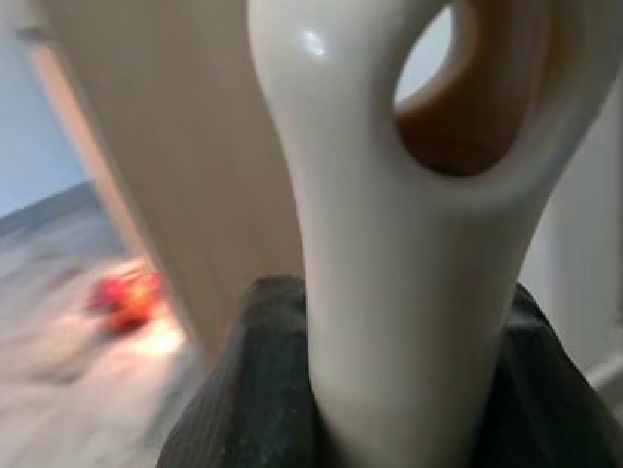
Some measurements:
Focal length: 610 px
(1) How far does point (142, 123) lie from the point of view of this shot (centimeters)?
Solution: Close to 91.7 centimeters.
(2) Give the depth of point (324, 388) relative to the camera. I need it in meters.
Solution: Estimated at 0.063 meters.
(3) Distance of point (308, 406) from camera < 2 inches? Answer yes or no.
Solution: No
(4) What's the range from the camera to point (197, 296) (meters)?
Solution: It's 1.038 meters away.
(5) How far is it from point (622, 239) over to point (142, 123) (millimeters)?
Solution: Roughly 711 millimeters in a straight line.
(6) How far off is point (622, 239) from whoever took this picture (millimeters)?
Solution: Estimated at 827 millimeters.
